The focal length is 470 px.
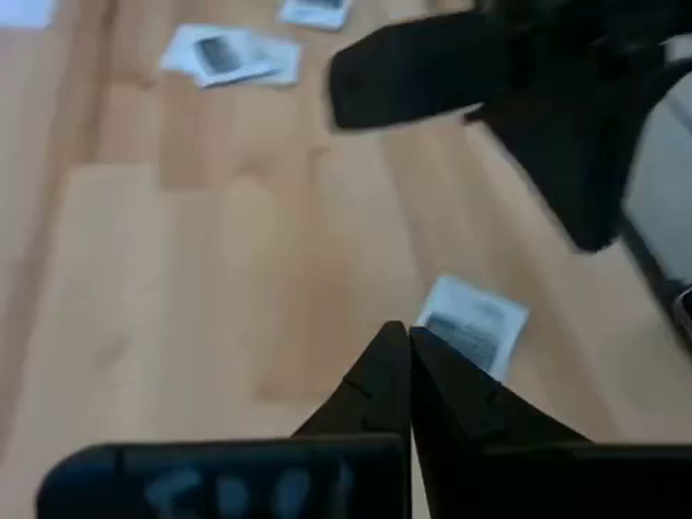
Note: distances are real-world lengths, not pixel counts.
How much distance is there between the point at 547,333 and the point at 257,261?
15.2 cm

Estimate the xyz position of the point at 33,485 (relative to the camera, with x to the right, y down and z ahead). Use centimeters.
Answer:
(-11.0, 8.0, 16.8)

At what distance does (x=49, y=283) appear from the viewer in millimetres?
214

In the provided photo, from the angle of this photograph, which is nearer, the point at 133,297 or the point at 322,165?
the point at 133,297

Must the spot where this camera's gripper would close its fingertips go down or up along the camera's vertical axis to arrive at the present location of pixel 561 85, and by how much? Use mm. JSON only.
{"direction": "up", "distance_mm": 80}

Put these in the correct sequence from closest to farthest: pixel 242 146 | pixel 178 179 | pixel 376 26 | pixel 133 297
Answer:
pixel 133 297
pixel 178 179
pixel 242 146
pixel 376 26

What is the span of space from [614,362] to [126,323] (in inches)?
9.25

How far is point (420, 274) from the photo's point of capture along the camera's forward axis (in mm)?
246

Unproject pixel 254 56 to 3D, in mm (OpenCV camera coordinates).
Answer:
(-65, -144, 336)

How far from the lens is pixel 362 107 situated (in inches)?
5.83

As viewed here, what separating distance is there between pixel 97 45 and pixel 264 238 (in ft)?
0.644

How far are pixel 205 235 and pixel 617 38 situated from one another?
0.646ft

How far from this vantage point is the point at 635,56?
160 millimetres

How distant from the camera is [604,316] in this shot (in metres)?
0.246

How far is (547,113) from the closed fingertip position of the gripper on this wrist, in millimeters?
108

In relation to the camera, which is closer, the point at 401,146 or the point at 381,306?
the point at 381,306

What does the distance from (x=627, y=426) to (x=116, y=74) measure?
354mm

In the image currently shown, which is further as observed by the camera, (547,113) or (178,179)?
(178,179)

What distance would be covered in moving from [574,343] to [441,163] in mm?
137

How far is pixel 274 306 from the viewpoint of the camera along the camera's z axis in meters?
0.223

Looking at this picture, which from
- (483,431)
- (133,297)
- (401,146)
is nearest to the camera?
(483,431)

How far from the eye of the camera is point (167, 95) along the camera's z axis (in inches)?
11.82

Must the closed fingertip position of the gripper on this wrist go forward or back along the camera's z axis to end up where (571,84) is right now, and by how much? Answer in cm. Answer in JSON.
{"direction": "forward", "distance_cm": 4.8}

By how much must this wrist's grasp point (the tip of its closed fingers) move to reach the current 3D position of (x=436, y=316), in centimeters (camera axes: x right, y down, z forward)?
(2.9, 0.8, 12.1)

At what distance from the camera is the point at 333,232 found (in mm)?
254

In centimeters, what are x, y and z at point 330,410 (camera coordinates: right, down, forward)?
(-0.2, 2.1, 6.7)

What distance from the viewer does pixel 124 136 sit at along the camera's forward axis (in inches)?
10.80
